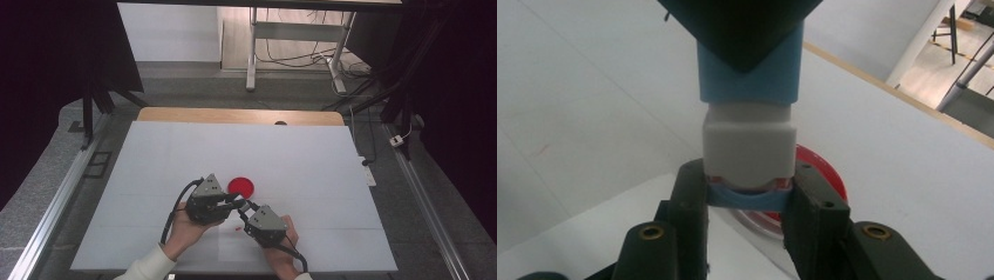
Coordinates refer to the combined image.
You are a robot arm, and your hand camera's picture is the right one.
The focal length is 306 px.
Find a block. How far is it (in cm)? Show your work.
Location: (748, 146)
Endpoints: (703, 146), (795, 146)
Span in the image = 795 - 703 = 92 px
True span ≈ 2.6 cm
Distance = focal length · true span / span in the image = 306 · 2.6 / 92 = 8.6 cm
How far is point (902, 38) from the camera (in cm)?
139.4
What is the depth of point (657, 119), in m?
0.228
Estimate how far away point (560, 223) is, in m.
0.149
